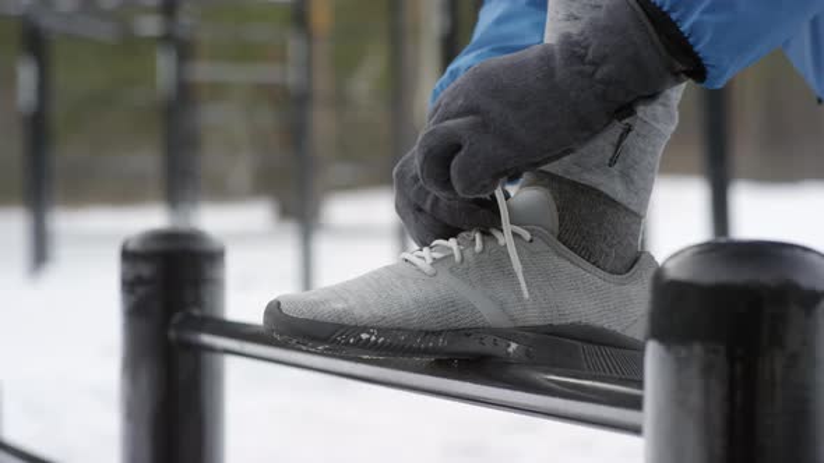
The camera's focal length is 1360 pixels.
Does the gray sneaker measure less than 200 millimeters from side to side? Yes
Need the black pole cap @ x=172, y=241's length. Answer in mm. Digits only. 91
Give the true size of the gray sneaker along its longest axis. Answer in mm. Digits only. 273
Which is at less depth: the black pole cap @ x=172, y=241 or the gray glove @ x=435, y=208? gray glove
Range to the gray sneaker (mm)? Digits only. 966
Could you estimate how far the white shoelace is from the camera (mm)? Digits only. 999
